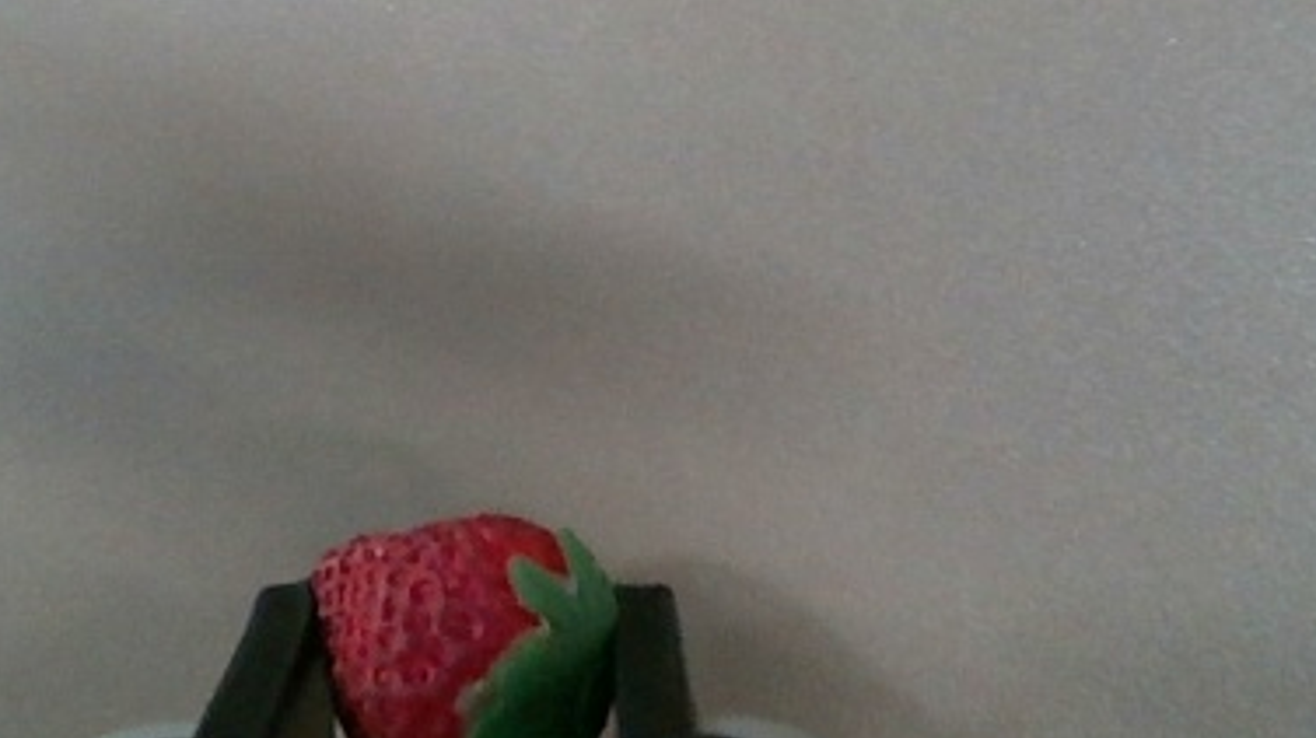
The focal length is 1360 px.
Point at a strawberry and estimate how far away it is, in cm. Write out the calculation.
Location: (467, 627)
Edge pixels: (338, 703), (610, 651)
Apparent size = sqrt((610 - 338)^2 + (703 - 651)^2) = 277 px
True size ≈ 2.9 cm
Distance from the camera = focal length * true size / apparent size = 1360 * 2.9 / 277 = 14.2 cm
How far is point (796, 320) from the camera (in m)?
0.193
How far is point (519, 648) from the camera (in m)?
0.137
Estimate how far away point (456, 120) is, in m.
0.212
